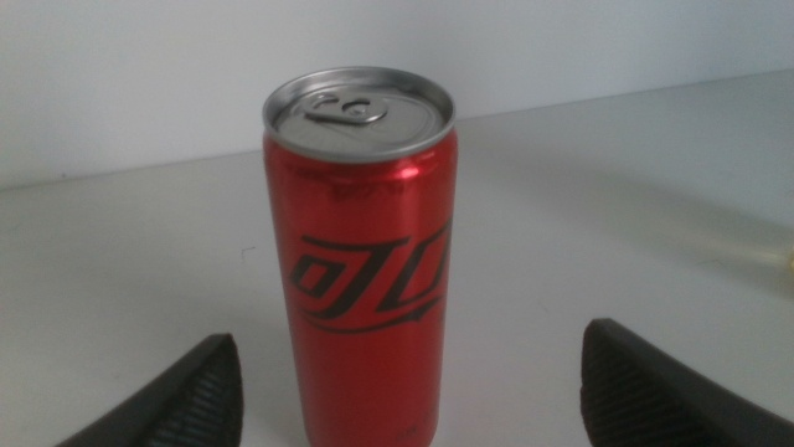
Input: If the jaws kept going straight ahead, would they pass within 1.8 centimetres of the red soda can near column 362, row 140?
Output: no
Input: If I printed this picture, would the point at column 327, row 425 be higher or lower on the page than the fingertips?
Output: lower
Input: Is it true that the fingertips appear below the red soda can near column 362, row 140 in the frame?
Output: yes
